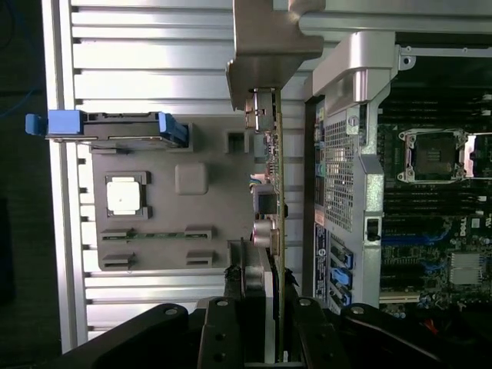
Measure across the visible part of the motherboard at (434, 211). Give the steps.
True span ≈ 30.6 cm
Edges: (434, 91), (434, 308)
Span in pixels = 308 − 91 = 217 px
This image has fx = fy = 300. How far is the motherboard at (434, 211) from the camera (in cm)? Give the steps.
Depth = focal length × true span / span in pixels = 300 × 30.6 / 217 = 42.3 cm
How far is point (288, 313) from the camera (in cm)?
11.5
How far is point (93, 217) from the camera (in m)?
0.419
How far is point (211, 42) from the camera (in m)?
0.407
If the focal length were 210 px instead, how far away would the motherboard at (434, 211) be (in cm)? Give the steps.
Depth = focal length × true span / span in pixels = 210 × 30.6 / 217 = 29.6 cm
